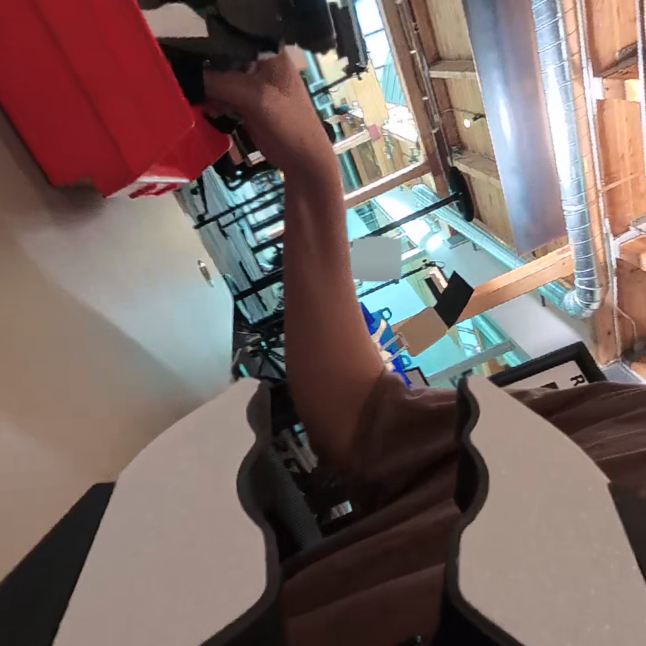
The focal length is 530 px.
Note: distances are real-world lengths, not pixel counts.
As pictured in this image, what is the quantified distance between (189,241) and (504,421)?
611 mm

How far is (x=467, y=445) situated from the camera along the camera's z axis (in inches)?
3.80

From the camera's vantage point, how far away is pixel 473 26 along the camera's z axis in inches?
168.44

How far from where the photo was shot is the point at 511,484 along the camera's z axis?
0.09 metres

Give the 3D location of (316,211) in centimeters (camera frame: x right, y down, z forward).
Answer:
(-0.2, -8.3, 46.3)

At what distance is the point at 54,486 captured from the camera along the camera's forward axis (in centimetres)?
22.2

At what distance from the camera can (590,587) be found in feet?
0.21

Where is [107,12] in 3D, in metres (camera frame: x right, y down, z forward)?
(-0.116, -0.164, 0.346)

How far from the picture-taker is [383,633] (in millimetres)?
291

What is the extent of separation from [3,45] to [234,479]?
358mm

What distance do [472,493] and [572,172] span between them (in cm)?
440.0

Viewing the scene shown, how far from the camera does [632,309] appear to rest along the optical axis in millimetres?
4727

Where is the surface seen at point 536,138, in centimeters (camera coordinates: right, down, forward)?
(173.9, -139.7, 446.2)

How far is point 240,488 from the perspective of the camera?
3.47 inches

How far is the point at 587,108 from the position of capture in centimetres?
384.3
